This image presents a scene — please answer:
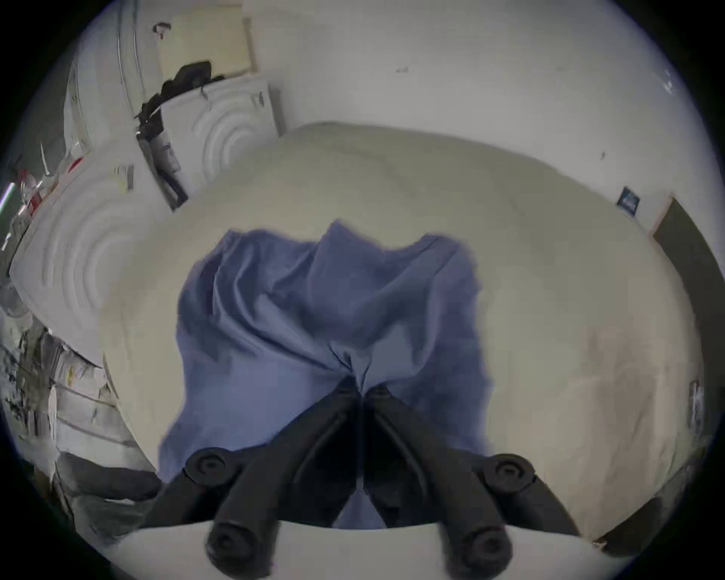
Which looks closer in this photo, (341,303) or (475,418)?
(475,418)

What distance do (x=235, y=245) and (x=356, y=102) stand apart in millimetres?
909

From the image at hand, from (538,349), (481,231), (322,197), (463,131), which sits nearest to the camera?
(538,349)

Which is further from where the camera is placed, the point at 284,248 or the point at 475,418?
the point at 284,248

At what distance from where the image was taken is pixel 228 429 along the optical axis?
0.148m

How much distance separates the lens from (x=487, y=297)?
0.690ft

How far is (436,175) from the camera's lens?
1.240ft

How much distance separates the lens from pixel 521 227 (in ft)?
0.906

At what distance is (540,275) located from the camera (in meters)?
0.221

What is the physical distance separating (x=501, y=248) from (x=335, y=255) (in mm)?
222

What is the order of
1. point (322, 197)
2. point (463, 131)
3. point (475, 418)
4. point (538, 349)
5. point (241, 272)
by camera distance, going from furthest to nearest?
point (463, 131) > point (322, 197) > point (241, 272) > point (538, 349) > point (475, 418)

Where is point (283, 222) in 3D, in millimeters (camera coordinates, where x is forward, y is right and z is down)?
(310, -124, -108)

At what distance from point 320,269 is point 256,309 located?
3.22 inches

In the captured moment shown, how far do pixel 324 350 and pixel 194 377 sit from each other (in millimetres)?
150

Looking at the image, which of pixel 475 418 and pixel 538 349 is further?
pixel 538 349

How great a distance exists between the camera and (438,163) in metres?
0.424

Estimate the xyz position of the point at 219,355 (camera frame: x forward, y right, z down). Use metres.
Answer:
(0.185, -0.149, 0.067)

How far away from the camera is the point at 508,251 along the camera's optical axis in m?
0.247

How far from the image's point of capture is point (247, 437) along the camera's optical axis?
0.476 feet

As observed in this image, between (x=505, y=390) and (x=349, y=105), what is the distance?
1.115 meters

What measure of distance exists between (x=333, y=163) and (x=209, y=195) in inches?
13.29

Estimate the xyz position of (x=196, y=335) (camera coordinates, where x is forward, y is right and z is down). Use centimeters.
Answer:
(19.2, -18.7, 5.0)

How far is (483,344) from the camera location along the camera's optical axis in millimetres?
180
